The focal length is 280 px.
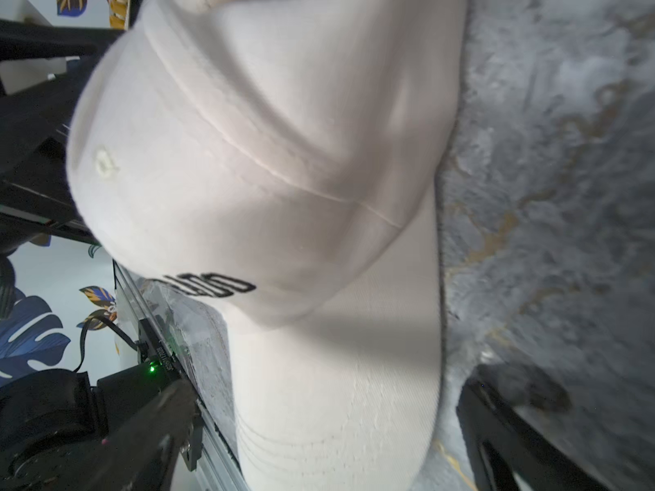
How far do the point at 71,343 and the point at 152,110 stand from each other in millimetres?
679

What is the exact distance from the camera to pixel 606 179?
0.223ft

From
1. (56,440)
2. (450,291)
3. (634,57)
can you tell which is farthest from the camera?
(56,440)

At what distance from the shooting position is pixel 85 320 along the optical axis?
532 millimetres

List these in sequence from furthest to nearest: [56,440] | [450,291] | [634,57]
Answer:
[56,440]
[450,291]
[634,57]

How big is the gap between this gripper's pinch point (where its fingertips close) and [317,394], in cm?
0.6

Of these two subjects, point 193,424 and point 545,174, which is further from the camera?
point 193,424

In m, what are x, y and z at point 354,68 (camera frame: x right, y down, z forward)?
(0.006, -0.037, 0.061)

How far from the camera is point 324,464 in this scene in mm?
105

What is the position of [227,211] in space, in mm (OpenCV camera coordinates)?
(-23, -7, 64)

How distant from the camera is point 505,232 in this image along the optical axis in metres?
0.08

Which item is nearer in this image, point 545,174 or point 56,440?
point 545,174

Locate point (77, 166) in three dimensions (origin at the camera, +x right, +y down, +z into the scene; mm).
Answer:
(-64, -19, 70)

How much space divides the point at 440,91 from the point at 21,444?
1.246 feet

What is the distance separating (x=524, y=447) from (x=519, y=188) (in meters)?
0.06

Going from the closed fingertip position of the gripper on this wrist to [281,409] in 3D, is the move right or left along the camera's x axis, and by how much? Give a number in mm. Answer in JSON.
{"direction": "left", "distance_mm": 18}

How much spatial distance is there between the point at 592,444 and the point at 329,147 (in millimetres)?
102

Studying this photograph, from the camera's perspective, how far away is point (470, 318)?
0.307ft

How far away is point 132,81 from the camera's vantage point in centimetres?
6.1

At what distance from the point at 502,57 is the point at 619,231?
5.4 centimetres

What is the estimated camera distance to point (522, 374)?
0.09 metres

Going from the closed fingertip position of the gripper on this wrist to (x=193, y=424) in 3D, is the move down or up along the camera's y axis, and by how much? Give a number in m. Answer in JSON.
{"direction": "down", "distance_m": 0.115}

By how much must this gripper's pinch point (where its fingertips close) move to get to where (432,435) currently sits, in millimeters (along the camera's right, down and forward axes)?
(40, 20, 12)

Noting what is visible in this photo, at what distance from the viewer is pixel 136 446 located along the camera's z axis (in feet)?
0.23

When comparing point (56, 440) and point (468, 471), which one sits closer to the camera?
point (468, 471)

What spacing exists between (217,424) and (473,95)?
0.30 meters

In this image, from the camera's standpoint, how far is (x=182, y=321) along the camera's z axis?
0.983 ft
